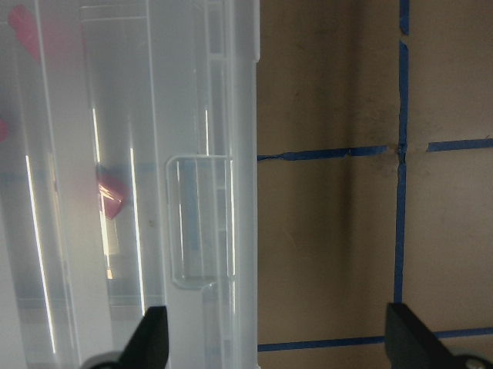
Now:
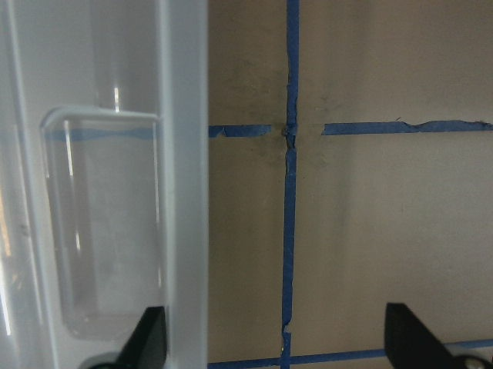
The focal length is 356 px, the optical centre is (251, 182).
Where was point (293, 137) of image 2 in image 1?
[404, 154]
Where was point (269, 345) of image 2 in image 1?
[383, 324]
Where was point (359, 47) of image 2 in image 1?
[455, 83]
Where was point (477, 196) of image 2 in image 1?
out of view
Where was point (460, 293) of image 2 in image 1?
out of view
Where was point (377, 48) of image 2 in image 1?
[469, 83]
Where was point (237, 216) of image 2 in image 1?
[359, 217]
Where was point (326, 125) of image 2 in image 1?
[429, 144]
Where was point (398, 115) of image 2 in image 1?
[488, 134]
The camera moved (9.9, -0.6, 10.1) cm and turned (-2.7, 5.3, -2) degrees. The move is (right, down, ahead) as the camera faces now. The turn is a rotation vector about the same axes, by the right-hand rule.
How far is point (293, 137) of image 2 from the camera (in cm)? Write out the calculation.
Same point in image 1: (404, 154)
Lens distortion: small
Without the rotation = (404, 154) rotated by (2.7, -5.3, 2) degrees = (368, 143)
Parallax in x = 368 - 293 = 75 px
Pixels from centre = 368 - 251 = 117 px
Depth = (focal length · move right - pixels from centre · move ahead) / parallax = (356 · 9.9 - 117 · 10.1) / 75 = (3524.4 - 1181.7) / 75 = 2342.7 / 75 = 31.2 cm
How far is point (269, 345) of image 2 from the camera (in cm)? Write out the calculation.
Same point in image 1: (383, 324)
Lens distortion: small
Without the rotation = (383, 324) rotated by (2.7, -5.3, 2) degrees = (340, 305)
Parallax in x = 340 - 269 = 71 px
Pixels from centre = 340 - 251 = 89 px
Depth = (focal length · move right - pixels from centre · move ahead) / parallax = (356 · 9.9 - 89 · 10.1) / 71 = (3524.4 - 898.9) / 71 = 2625.5 / 71 = 37.0 cm
